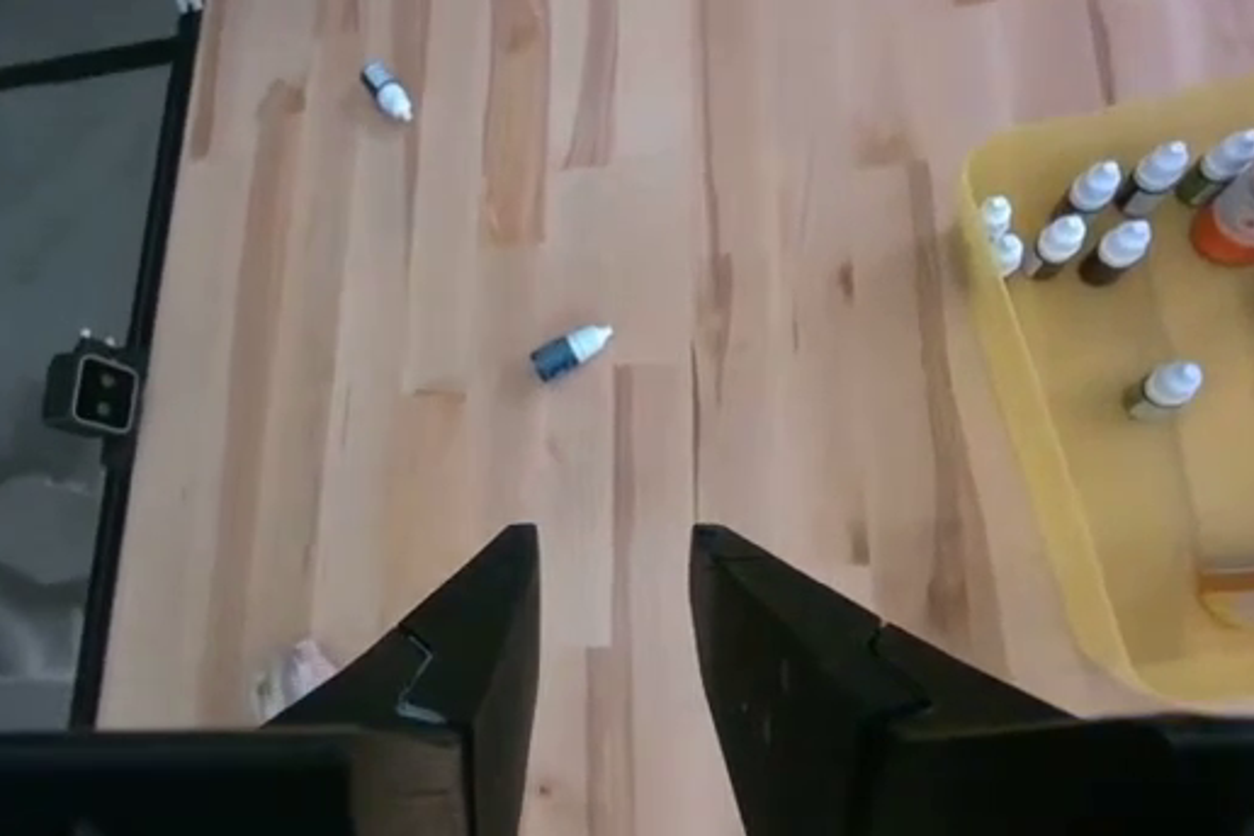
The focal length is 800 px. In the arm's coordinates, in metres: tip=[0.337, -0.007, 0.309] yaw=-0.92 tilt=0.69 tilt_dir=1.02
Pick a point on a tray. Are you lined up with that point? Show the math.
Tray: at (1167, 496)
Spot straight below the gripper: (749, 630)
Offset right in the picture ≈ 0.199 m
Offset up in the picture ≈ 0.060 m
Picture right, in the arm's axes = (cos(yaw), sin(yaw)) = (cos(-0.92), sin(-0.92)) = (0.606, -0.796)
Picture up, in the arm's axes = (-sin(yaw), cos(yaw)) = (0.796, 0.606)
Move = offset right * picture right + offset up * picture up = 0.199 * (0.606, -0.796) + 0.060 * (0.796, 0.606) = (0.168, -0.122) m
Target = tip + move = (0.337, -0.007) + (0.168, -0.122) = (0.505, -0.129) m
Distance to move = sqrt(0.168^2 + (-0.122)^2) = 0.208 m
Lined up (within 0.02 m)? 0.208 >= 0.02, so no
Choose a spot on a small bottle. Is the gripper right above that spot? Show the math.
Small bottle: at (1226, 161)
Spot straight below the gripper: (749, 630)
Offset right in the picture ≈ 0.233 m
Offset up in the picture ≈ 0.209 m
Picture right, in the arm's axes = (cos(yaw), sin(yaw)) = (cos(-0.92), sin(-0.92)) = (0.606, -0.796)
Picture up, in the arm's axes = (-sin(yaw), cos(yaw)) = (0.796, 0.606)
Move = offset right * picture right + offset up * picture up = 0.233 * (0.606, -0.796) + 0.209 * (0.796, 0.606) = (0.308, -0.059) m
Target = tip + move = (0.337, -0.007) + (0.308, -0.059) = (0.645, -0.066) m
Distance to move = sqrt(0.308^2 + (-0.059)^2) = 0.314 m
Lined up (within 0.02 m)? 0.314 >= 0.02, so no
